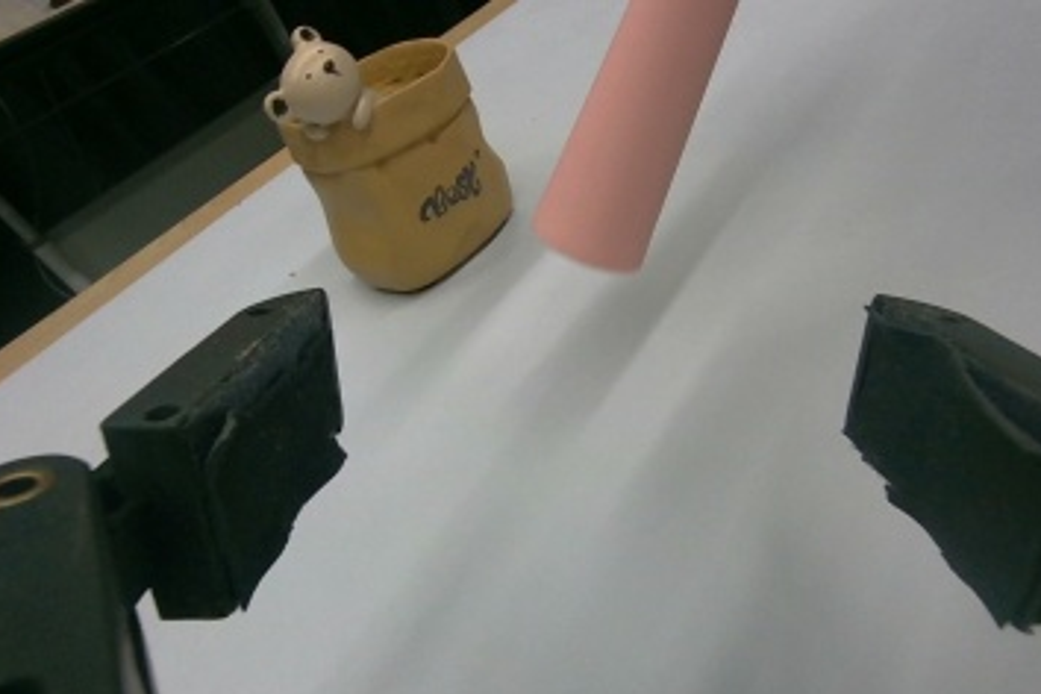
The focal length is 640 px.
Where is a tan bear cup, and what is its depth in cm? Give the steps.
Location: (398, 163)
Endpoints: (344, 47), (457, 270)
Apparent size = √((457 − 344)² + (270 − 47)²) = 250 px
Actual size ≈ 9.4 cm
Distance from the camera = focal length × actual size ÷ apparent size = 640 × 9.4 ÷ 250 = 24.1 cm
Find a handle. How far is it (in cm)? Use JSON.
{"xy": [633, 133], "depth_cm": 15.7}
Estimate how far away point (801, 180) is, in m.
0.255
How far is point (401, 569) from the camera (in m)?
0.182
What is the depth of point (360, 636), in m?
0.171
